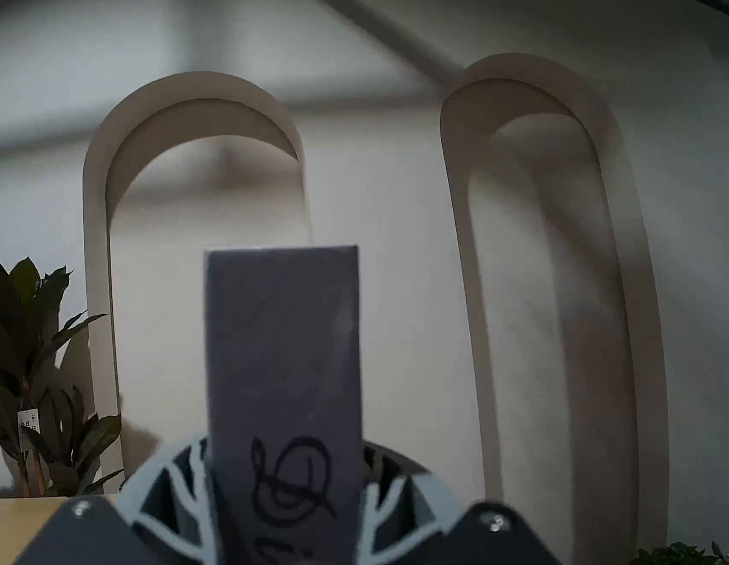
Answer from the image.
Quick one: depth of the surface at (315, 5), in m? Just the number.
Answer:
1.560
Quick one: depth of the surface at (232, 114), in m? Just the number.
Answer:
1.627
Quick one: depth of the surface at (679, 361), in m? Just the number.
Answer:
1.569
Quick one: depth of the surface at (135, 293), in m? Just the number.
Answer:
1.459
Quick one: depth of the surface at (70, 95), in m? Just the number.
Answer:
1.346
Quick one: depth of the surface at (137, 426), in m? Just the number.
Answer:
1.384
